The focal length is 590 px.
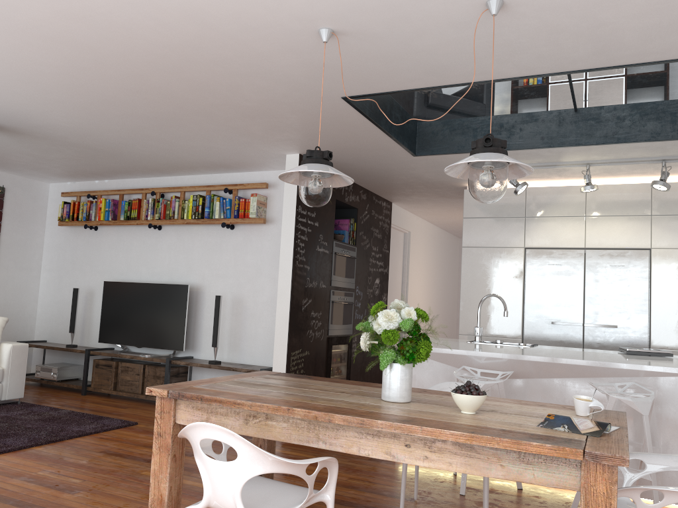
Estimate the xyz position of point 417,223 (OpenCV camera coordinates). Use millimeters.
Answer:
(1147, -450, 8584)

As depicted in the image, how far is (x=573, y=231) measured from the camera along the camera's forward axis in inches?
226

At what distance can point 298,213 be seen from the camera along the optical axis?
5381 mm

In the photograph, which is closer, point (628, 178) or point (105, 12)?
point (105, 12)

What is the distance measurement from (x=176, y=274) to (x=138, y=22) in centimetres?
392

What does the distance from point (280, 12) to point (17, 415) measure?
434 centimetres

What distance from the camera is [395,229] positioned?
7.97 metres

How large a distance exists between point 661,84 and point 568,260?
2.04 m

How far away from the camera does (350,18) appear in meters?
2.80

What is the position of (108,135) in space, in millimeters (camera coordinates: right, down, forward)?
(-2012, -1036, 5120)

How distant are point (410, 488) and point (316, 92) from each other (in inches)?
103

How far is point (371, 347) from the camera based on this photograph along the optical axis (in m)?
2.57

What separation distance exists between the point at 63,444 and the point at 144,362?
7.03 feet

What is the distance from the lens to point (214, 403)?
7.89ft

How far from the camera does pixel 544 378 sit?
3990mm

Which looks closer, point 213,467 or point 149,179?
point 213,467

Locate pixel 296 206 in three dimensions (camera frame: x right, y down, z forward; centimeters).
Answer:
(-38, -44, 535)

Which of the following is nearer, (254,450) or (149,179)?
(254,450)

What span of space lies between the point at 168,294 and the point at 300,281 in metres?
1.74

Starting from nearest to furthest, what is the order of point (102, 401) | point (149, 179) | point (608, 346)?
point (608, 346) < point (102, 401) < point (149, 179)

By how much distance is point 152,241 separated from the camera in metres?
6.74

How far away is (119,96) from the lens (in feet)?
13.5

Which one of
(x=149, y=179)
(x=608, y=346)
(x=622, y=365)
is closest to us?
(x=622, y=365)
